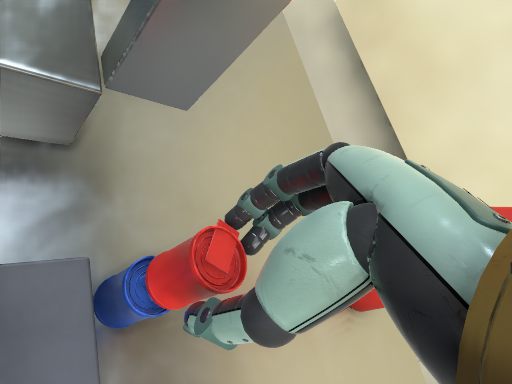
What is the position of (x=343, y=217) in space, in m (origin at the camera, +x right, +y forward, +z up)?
(0.022, 0.078, -0.006)

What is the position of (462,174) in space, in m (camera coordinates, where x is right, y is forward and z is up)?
(0.424, 0.641, 0.036)

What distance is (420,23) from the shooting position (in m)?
0.715

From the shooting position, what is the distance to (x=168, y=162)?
262mm

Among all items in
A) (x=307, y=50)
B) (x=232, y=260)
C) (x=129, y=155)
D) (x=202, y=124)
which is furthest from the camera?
(x=307, y=50)

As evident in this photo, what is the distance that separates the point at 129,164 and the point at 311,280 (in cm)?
19.7

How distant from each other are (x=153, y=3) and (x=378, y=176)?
0.123 meters

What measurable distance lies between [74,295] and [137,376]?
0.223 ft

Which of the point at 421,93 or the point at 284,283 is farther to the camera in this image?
the point at 421,93

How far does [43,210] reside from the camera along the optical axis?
0.602ft

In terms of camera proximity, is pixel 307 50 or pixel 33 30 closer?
pixel 33 30

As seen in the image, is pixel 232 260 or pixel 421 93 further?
pixel 421 93

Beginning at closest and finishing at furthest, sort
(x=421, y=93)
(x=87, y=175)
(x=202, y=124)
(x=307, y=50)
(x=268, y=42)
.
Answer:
(x=87, y=175), (x=202, y=124), (x=268, y=42), (x=421, y=93), (x=307, y=50)

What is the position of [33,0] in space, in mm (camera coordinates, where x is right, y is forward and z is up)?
(-119, 167, 102)

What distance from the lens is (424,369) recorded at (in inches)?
28.64

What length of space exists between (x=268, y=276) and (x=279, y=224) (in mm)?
79

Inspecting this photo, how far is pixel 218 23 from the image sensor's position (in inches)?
6.06

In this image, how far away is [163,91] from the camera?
188 millimetres

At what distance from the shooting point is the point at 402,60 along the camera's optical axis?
73.8cm

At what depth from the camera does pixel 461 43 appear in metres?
0.655

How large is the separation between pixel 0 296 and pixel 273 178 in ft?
0.419

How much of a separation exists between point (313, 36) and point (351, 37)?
20.0 centimetres

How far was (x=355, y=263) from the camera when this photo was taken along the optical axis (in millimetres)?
74
